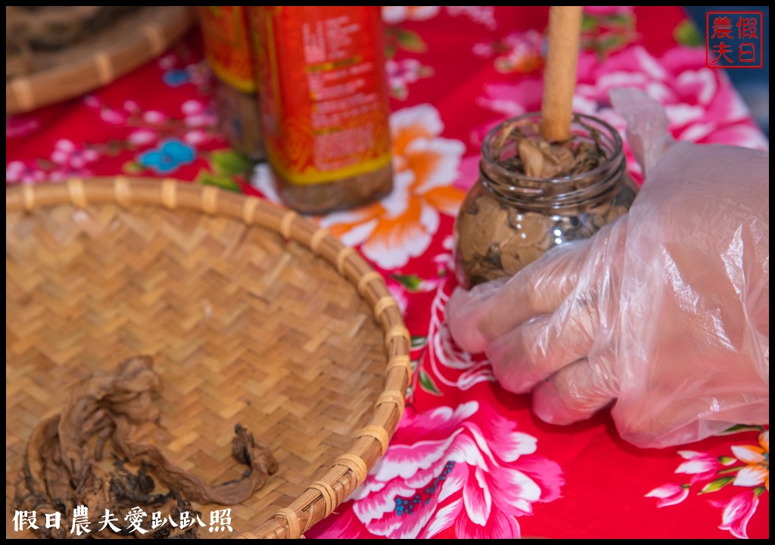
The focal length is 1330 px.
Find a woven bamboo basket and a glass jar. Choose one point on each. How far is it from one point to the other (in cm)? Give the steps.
Woven bamboo basket: at (206, 334), depth ≈ 88.5 cm
Glass jar: at (536, 202), depth ≈ 77.1 cm
Difference in the image plane ≈ 22.1 cm
Depth difference = 88.5 - 77.1 = 11.4 cm
Distance = √(difference in the image plane² + depth difference²) = √(22.1² + 11.4²) = 24.9 cm
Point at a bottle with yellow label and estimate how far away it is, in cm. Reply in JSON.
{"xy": [323, 103], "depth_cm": 91.1}
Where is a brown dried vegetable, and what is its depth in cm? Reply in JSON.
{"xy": [115, 484], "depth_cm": 76.8}
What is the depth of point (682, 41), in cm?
112.1
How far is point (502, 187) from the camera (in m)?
0.776
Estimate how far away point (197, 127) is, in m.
1.103
